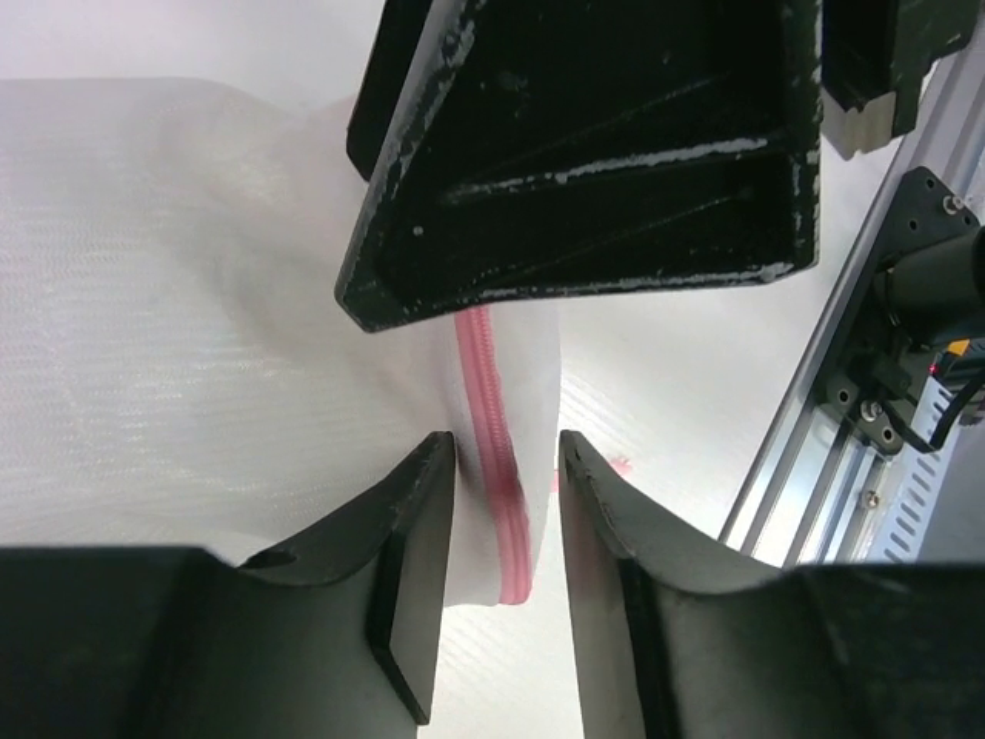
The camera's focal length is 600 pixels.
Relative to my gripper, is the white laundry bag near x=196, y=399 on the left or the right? left
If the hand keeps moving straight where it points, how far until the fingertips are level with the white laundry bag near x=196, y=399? 6.5 cm
